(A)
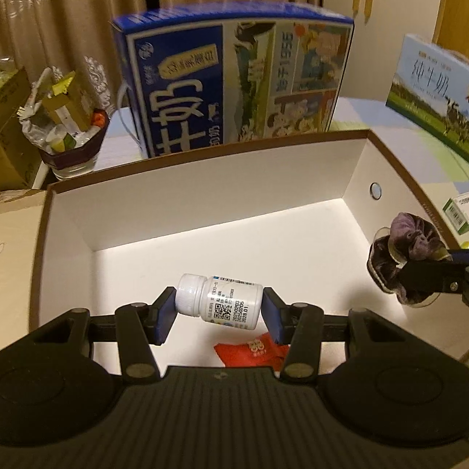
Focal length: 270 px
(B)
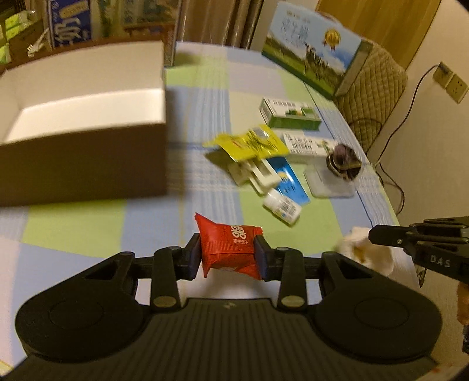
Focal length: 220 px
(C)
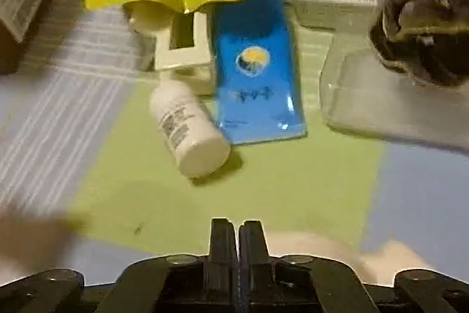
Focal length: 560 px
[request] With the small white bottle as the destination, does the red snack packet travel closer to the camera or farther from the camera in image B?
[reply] Farther
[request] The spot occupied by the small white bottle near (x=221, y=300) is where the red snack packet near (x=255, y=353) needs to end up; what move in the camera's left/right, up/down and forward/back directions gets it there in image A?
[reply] Left by 31mm, up by 74mm, back by 83mm
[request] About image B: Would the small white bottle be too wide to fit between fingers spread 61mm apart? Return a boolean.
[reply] False
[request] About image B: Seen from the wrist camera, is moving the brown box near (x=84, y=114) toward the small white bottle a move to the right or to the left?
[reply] Right
